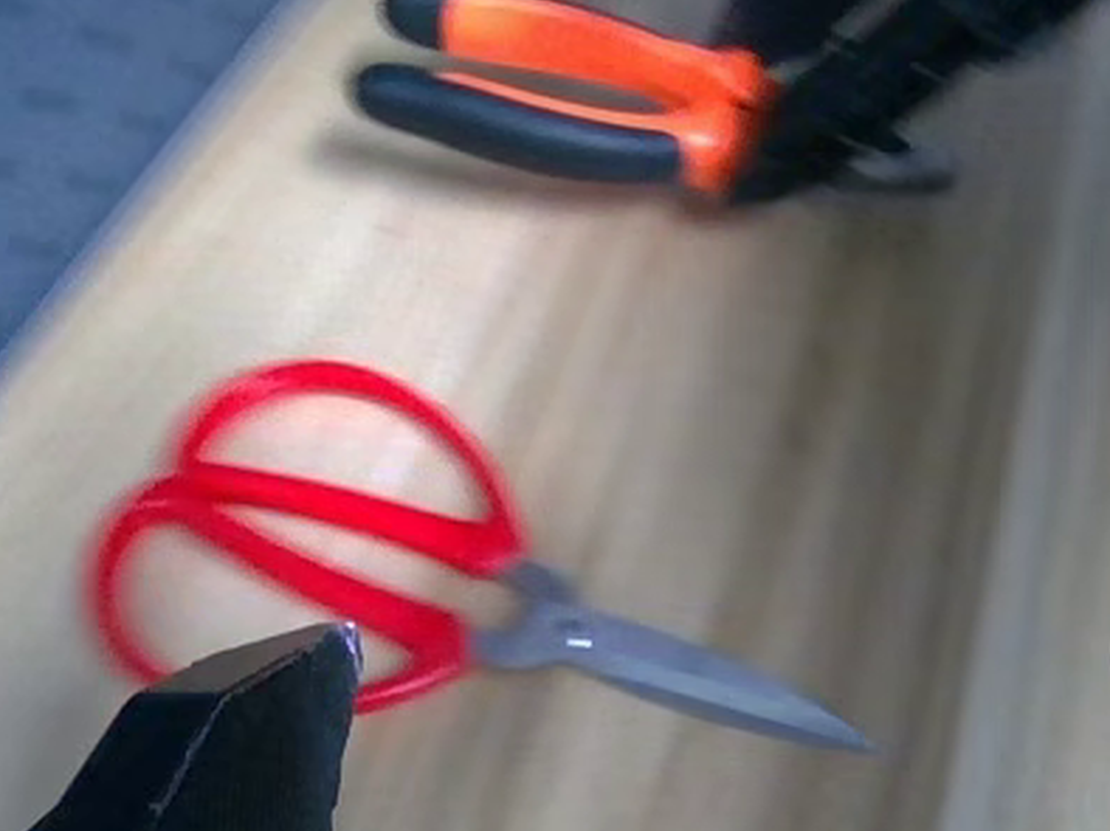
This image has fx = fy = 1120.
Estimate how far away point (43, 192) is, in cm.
27.5
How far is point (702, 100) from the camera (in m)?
0.291
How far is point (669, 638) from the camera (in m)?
0.242
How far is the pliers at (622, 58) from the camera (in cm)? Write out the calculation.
Real span ≈ 17.3 cm
Opposite edges: (355, 83), (1065, 19)
Span in the image = √((1065 − 355)² + (83 − 19)²) = 713 px
Depth = focal length × real span ÷ span in the image = 1120 × 17.3 ÷ 713 = 27.2 cm
